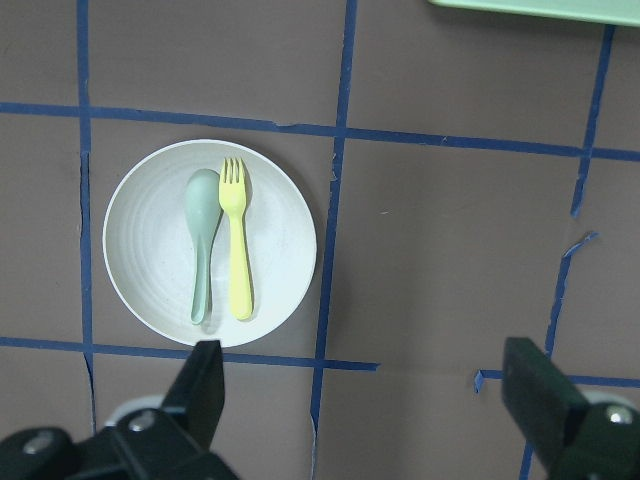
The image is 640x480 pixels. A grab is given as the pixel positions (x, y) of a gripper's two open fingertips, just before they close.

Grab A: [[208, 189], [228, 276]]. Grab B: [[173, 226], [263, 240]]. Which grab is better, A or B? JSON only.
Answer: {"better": "B", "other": "too_narrow"}

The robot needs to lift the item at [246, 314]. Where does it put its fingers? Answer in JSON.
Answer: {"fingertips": [[180, 240], [264, 261]]}

